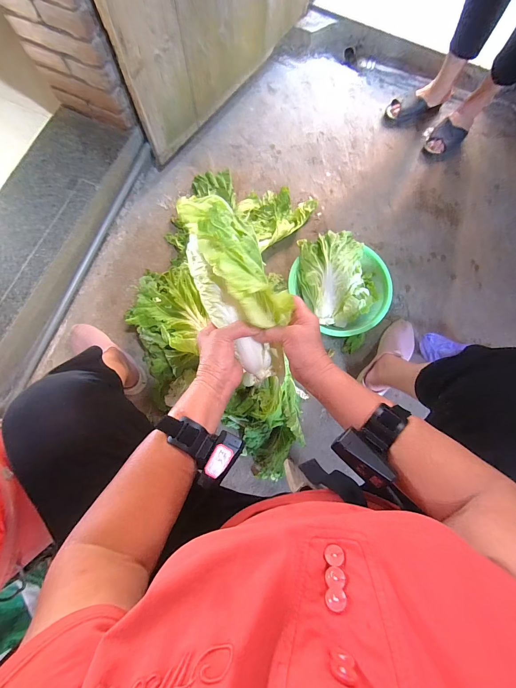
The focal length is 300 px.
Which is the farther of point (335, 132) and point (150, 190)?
point (335, 132)

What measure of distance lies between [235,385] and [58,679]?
29.2 centimetres

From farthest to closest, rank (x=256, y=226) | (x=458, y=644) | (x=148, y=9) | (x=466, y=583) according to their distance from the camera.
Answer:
1. (x=256, y=226)
2. (x=148, y=9)
3. (x=466, y=583)
4. (x=458, y=644)

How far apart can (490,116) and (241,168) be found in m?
0.921

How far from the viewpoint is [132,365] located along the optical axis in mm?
821

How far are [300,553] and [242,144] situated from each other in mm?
1192

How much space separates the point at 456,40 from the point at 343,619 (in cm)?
141.1

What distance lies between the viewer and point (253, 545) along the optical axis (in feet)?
0.684

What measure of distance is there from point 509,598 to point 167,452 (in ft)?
1.010

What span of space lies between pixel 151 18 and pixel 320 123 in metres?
0.623

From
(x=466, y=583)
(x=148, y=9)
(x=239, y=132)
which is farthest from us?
(x=239, y=132)

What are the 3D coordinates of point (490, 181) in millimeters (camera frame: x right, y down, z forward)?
(816, -571, 1047)

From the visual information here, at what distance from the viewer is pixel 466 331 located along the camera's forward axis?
91.8 cm

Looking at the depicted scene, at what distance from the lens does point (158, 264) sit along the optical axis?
3.045ft

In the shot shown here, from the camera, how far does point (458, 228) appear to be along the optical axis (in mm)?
991

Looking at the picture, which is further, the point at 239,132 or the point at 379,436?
the point at 239,132

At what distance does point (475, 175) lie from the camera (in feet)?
3.429

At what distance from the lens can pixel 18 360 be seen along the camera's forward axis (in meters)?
0.791

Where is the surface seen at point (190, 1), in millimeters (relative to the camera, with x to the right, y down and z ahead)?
(-161, -814, 708)

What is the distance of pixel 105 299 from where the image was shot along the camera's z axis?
89.9 cm

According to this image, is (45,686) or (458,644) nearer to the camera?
(458,644)

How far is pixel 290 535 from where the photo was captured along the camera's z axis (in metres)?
0.212

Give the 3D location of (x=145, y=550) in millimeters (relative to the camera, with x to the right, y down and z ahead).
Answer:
(-119, 218, 314)
